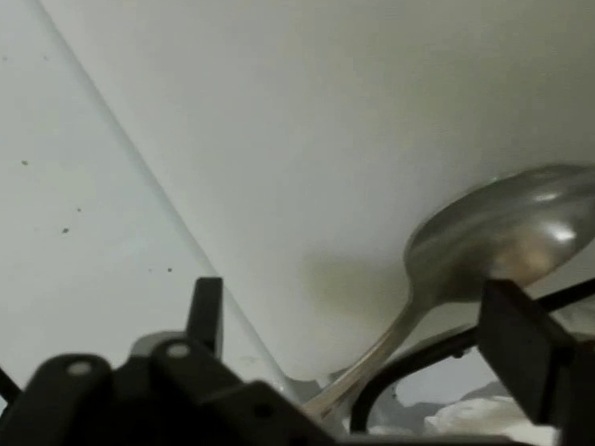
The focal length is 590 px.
[INFO] far object the spot at x=6, y=132 vs the spot at x=281, y=435: the spot at x=6, y=132
[INFO] estimated 3D distance, the spot at x=207, y=271 to the spoon located at x=513, y=232: 9.6 centimetres
[INFO] the spoon located at x=513, y=232 depth (from camera): 16.4 centimetres
[INFO] distance from the spot at x=52, y=74 to the spot at x=281, y=435: 12.9 centimetres
[INFO] the spot at x=202, y=16 camera distance: 15.8 centimetres
